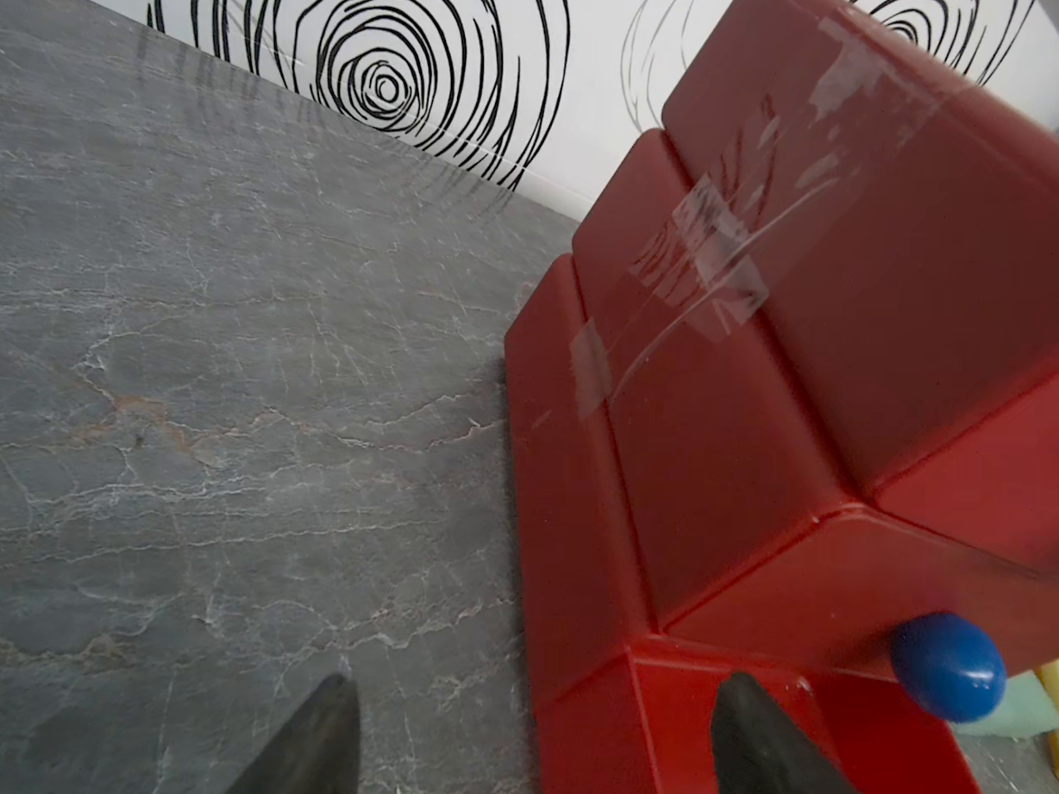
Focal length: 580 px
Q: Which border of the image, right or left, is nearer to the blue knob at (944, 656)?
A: right
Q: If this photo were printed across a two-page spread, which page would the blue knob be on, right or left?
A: right
